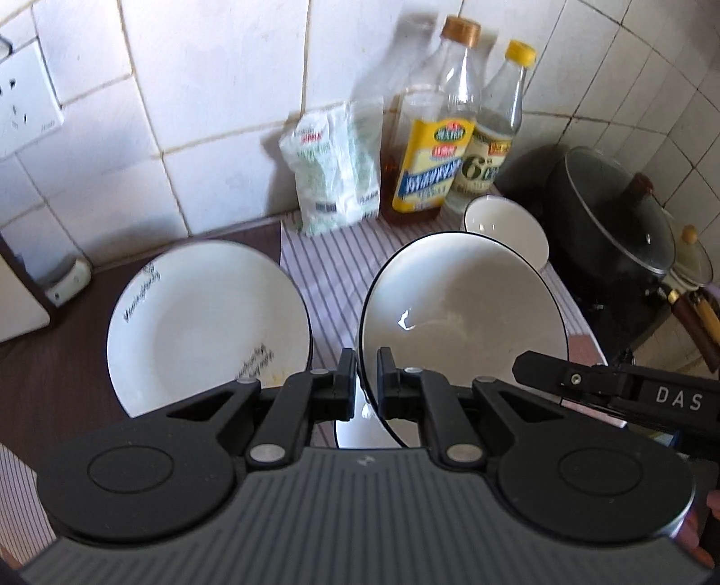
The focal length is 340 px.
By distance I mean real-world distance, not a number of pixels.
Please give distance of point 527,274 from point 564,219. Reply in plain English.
Measured point to point, point 527,274 and point 564,219 are 31.4 centimetres apart.
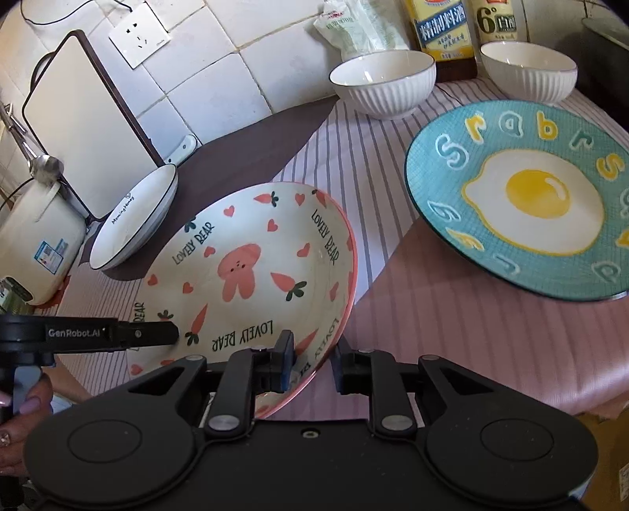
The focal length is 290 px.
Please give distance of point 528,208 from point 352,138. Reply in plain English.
Measured point to point, point 528,208 and point 352,138 are 19.5 centimetres apart.
